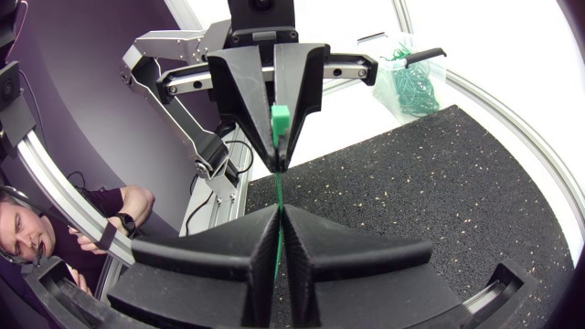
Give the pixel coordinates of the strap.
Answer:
(279, 191)

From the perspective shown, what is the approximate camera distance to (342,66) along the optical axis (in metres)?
0.137

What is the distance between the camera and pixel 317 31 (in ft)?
2.113

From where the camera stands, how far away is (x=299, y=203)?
0.405 metres

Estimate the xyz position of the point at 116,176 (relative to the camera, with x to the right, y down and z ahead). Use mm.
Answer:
(-1105, 150, 1038)

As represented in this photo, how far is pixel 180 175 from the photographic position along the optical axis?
5.381ft

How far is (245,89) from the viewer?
8.9cm

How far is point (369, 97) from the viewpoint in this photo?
24.16 inches

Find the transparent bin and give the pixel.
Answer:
[413,82]

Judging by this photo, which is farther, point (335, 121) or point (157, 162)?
point (157, 162)

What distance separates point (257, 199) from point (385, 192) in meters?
0.275

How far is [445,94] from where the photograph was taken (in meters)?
0.456

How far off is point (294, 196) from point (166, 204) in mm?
1355

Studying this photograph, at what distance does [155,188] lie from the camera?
1.328m

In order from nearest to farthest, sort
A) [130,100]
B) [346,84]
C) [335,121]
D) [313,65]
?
[313,65], [335,121], [346,84], [130,100]

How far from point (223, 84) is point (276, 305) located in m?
0.311

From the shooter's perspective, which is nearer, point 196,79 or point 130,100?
point 196,79

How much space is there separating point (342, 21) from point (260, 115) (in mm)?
743

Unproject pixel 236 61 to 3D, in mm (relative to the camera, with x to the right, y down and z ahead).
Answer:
(-25, -49, 101)
